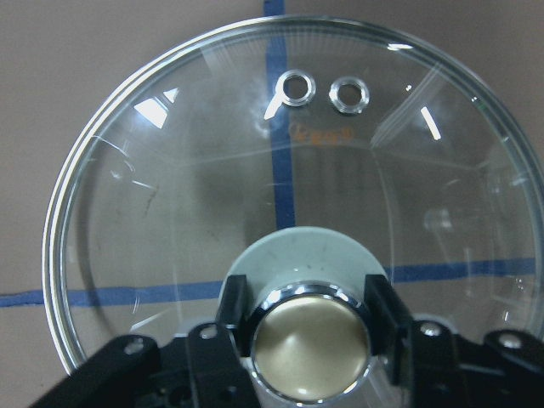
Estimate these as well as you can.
Estimate how far from the lens point [54, 187] is.
(1) 13.2 cm
(2) 19.8 cm
2

Who's closer to the camera, point [218, 236] or point [373, 292]?
(1) point [373, 292]
(2) point [218, 236]
1

please estimate depth for point [509, 315]
(1) 12.4 cm
(2) 3.8 cm
(3) 6.9 cm
(4) 22.4 cm
4

How long would a straight line from point [54, 187] to point [509, 315] be?
(1) 39.1 cm
(2) 25.3 cm
2

Say whether point [324, 195] is located less than 43 cm from the camera that shot this.
(1) No
(2) Yes
2

what depth is point [144, 46] at
(1) 4.5 cm
(2) 19.5 cm
(3) 9.3 cm
(4) 40.8 cm
2

